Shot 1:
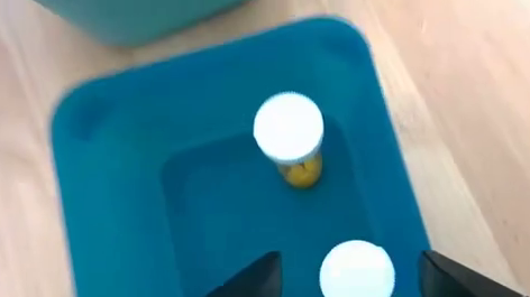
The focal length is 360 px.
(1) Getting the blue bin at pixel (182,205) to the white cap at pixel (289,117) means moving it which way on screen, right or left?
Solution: Right
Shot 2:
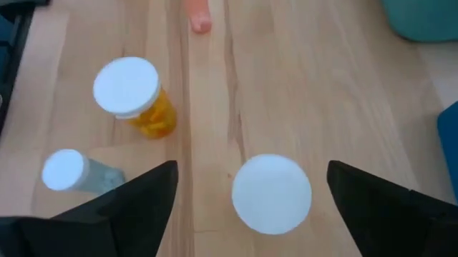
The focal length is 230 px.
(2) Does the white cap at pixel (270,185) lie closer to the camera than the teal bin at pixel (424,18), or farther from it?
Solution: Closer
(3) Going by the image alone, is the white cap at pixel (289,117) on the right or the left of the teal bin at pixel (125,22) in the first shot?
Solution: Right
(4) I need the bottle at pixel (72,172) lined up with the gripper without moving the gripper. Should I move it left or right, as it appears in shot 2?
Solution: Right
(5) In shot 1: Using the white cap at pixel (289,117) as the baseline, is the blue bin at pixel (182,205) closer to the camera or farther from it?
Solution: Farther
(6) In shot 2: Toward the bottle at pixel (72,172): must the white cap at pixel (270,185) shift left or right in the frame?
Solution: Left
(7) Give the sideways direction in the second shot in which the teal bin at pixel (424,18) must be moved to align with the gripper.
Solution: Left
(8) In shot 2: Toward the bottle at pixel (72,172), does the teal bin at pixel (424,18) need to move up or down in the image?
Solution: Down
